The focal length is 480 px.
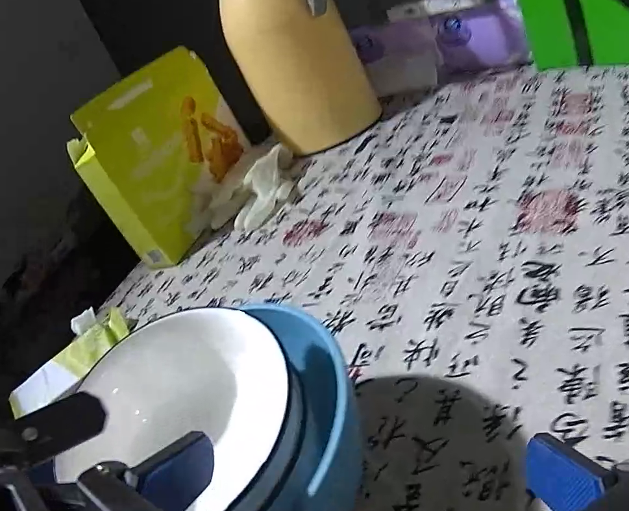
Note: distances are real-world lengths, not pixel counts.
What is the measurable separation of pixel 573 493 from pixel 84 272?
2052mm

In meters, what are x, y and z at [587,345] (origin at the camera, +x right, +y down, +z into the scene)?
(0.141, 0.044, 0.219)

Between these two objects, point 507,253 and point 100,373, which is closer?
point 100,373

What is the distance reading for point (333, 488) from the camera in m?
0.153

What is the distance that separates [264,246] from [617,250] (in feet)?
1.027

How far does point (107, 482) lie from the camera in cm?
7.9

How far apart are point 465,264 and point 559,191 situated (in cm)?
9.9

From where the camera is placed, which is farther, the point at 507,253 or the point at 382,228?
the point at 382,228

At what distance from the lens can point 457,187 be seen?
0.398 m

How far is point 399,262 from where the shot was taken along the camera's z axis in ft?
1.144

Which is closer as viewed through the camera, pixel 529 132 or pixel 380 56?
pixel 529 132

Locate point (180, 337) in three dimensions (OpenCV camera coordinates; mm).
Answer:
(-66, 39, 230)

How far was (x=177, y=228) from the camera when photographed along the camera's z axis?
53.3 centimetres

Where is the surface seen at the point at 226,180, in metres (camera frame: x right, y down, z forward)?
(-0.105, -0.091, 0.565)

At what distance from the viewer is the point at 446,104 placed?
57.3 cm

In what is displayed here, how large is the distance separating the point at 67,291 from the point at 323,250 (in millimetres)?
1790

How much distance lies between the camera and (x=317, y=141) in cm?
60.0

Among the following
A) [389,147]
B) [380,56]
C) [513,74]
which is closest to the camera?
[389,147]

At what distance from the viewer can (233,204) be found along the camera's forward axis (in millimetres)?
542

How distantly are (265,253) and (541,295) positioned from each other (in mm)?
261

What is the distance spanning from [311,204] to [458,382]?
291mm

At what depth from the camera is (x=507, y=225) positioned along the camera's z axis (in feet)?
1.078

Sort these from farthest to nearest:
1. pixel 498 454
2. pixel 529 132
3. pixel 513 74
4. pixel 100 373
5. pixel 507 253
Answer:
pixel 513 74 > pixel 529 132 > pixel 507 253 > pixel 100 373 > pixel 498 454
